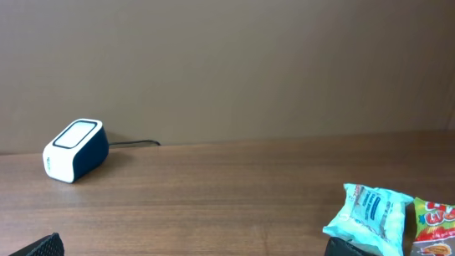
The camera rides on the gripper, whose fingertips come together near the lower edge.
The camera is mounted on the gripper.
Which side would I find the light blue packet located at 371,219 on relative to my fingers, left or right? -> right
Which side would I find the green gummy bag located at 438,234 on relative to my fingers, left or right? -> right
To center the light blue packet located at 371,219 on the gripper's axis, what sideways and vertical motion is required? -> 216 millimetres right / 143 millimetres down
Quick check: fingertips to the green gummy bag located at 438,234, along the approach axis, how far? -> ~164 millimetres
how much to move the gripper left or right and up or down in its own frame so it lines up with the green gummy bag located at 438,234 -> 273 millimetres right / 140 millimetres down
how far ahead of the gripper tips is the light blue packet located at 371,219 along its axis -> ~193 millimetres
